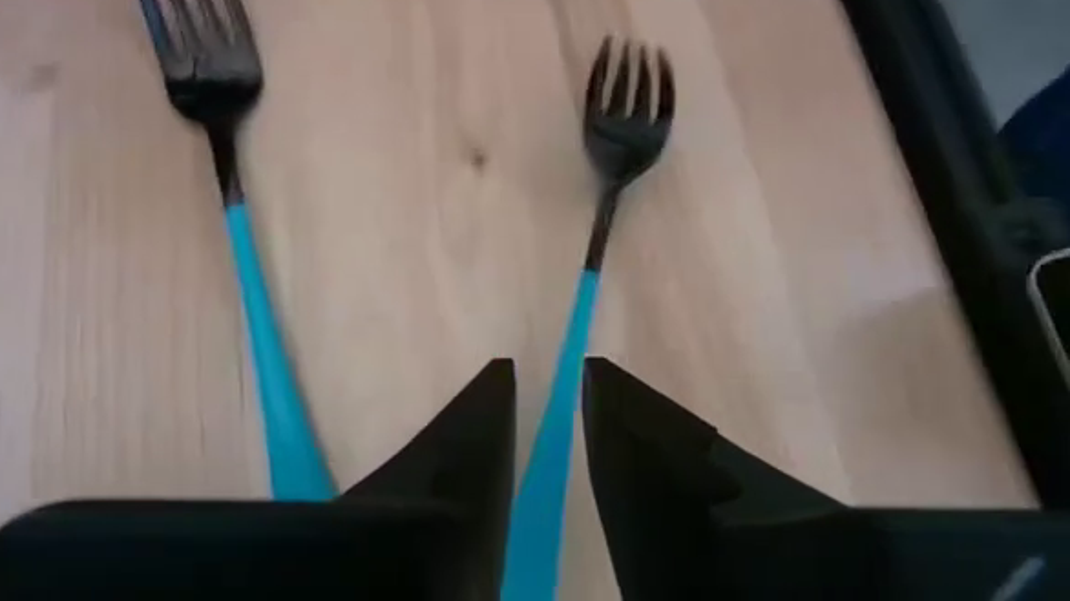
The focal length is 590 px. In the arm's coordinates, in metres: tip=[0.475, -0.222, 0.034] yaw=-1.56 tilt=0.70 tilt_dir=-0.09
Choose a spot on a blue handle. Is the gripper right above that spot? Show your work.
Blue handle: pixel (300, 479)
Going straight down, the gripper lands at: (521, 407)
Gap right in the image ≈ -0.050 m
Gap up in the image ≈ -0.017 m
Image right, in the arm's axes = (cos(yaw), sin(yaw)) = (cos(-1.56), sin(-1.56)) = (0.011, -1.000)
Image up, in the arm's axes = (-sin(yaw), cos(yaw)) = (1.000, 0.011)
Move = gap right · image right + gap up · image up = -0.050 · (0.011, -1.000) + (-0.017) · (1.000, 0.011) = (-0.018, 0.050) m
Target = tip + move = (0.475, -0.222) + (-0.018, 0.050) = (0.457, -0.172) m
Distance to move = √((-0.018)² + 0.050²) = 0.053 m
Lined up (within 0.02 m)? 0.053 ≥ 0.02, so no
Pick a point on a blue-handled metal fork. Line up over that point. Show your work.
Blue-handled metal fork: pixel (203, 37)
Going straight down, the gripper lands at: (521, 407)
Gap right in the image ≈ -0.088 m
Gap up in the image ≈ 0.099 m
Image right, in the arm's axes = (cos(yaw), sin(yaw)) = (cos(-1.56), sin(-1.56)) = (0.011, -1.000)
Image up, in the arm's axes = (-sin(yaw), cos(yaw)) = (1.000, 0.011)
Move = gap right · image right + gap up · image up = -0.088 · (0.011, -1.000) + 0.099 · (1.000, 0.011) = (0.098, 0.089) m
Target = tip + move = (0.475, -0.222) + (0.098, 0.089) = (0.573, -0.133) m
Distance to move = √(0.098² + 0.089²) = 0.132 m
Lined up to begin with (within 0.02 m)? 0.132 ≥ 0.02, so no
